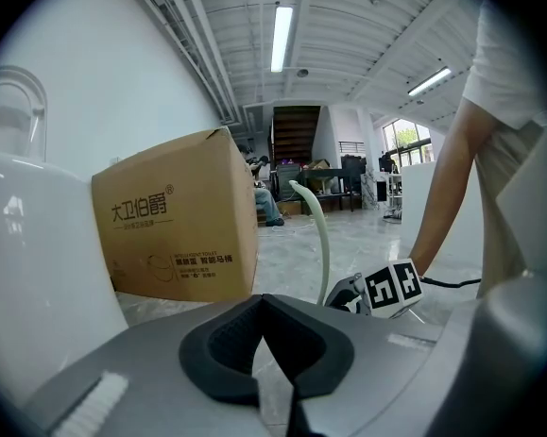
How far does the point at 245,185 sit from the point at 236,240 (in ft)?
0.772

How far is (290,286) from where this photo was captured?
0.583m

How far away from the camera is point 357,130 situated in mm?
3532

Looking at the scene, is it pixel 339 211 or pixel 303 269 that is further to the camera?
pixel 339 211

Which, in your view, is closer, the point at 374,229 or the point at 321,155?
the point at 374,229

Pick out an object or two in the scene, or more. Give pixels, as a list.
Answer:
- handle (324, 243)

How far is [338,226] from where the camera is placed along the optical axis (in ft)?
5.163

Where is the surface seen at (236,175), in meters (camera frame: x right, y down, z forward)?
(-0.130, -0.157, 0.488)

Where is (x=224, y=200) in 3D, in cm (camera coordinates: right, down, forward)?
(-16.2, -6.1, 45.4)

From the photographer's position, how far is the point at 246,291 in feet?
1.668

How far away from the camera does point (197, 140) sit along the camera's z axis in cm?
41.2

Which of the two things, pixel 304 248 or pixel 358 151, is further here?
pixel 358 151

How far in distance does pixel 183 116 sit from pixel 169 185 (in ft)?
5.496

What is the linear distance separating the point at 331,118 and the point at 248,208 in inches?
146.06

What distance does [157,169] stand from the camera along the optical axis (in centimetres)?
40.8

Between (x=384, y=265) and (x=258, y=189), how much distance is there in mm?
1824

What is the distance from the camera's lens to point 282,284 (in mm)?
603

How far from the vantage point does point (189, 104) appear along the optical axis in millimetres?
1477
